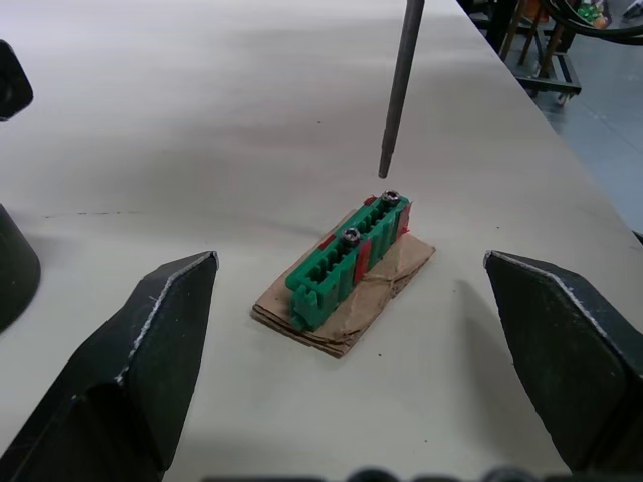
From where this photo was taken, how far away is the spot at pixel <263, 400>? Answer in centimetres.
9 centimetres.
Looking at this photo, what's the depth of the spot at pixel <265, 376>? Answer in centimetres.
9 centimetres.
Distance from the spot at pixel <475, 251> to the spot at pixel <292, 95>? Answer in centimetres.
12 centimetres.
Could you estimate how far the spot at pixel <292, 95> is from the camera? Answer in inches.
8 inches.
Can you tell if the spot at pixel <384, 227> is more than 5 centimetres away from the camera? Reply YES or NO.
YES.
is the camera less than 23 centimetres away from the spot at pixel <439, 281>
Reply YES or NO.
YES.
